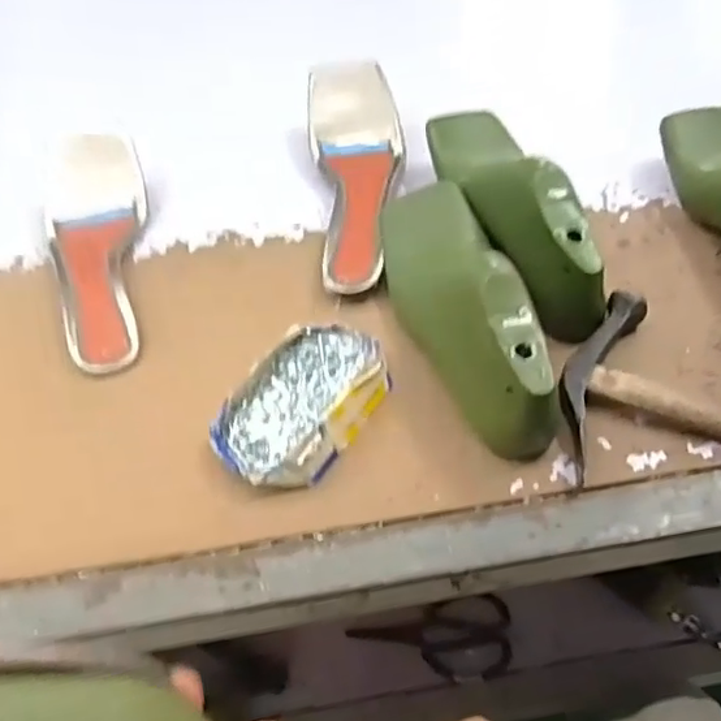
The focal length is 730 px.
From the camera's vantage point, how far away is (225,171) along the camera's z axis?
27.99 inches

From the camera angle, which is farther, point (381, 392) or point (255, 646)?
point (255, 646)

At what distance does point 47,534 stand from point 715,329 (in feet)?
1.579

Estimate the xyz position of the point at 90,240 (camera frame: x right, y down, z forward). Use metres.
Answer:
(-0.210, -0.089, 0.635)

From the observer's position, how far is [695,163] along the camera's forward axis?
0.586 m

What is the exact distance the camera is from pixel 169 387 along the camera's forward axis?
1.819ft

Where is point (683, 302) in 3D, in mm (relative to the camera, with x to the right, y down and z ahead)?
(246, -42, 540)

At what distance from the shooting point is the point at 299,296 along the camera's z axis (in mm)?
596

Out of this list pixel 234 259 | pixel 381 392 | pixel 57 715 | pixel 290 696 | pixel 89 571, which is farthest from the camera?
pixel 290 696

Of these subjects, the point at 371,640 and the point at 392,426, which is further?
the point at 371,640

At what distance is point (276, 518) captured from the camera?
47.2 cm

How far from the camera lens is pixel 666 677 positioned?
0.719 m

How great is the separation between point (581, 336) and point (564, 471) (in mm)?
101

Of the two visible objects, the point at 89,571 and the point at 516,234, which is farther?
the point at 516,234

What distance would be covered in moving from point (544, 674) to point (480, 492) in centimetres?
42.8

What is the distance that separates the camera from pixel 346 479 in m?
0.481

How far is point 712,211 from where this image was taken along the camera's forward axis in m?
0.566

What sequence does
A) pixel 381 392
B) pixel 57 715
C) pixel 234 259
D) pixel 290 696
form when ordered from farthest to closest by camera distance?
pixel 290 696
pixel 234 259
pixel 381 392
pixel 57 715

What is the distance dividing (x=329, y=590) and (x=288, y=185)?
15.15 inches

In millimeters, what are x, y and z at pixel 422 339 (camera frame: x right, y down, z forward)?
(48, -12, 537)

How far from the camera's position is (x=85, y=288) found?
1.979 feet

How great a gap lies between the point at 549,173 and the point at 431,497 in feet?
0.772

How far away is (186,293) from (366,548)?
10.58 inches
